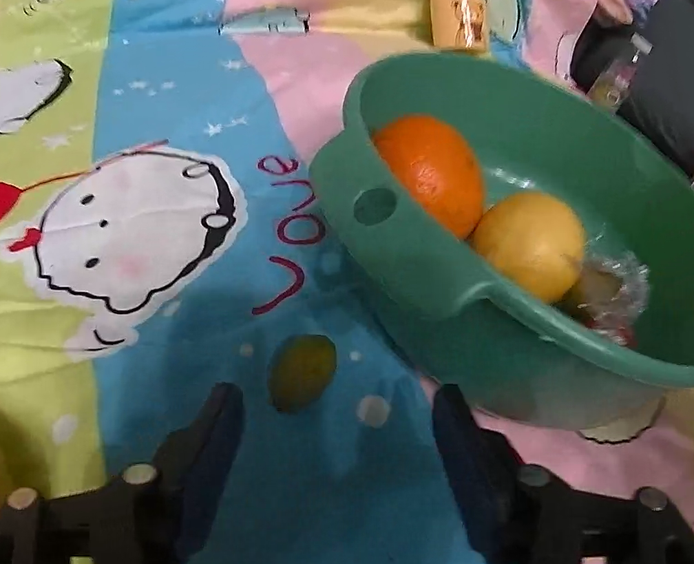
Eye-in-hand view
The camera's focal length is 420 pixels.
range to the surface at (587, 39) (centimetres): 66.1
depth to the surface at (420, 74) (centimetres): 19.5
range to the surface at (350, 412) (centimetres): 14.6
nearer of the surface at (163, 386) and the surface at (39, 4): surface at (163, 386)
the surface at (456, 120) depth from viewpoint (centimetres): 22.4
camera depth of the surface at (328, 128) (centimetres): 25.9
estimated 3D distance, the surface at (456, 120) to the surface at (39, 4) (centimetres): 39.9
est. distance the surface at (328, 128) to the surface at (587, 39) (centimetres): 76.3
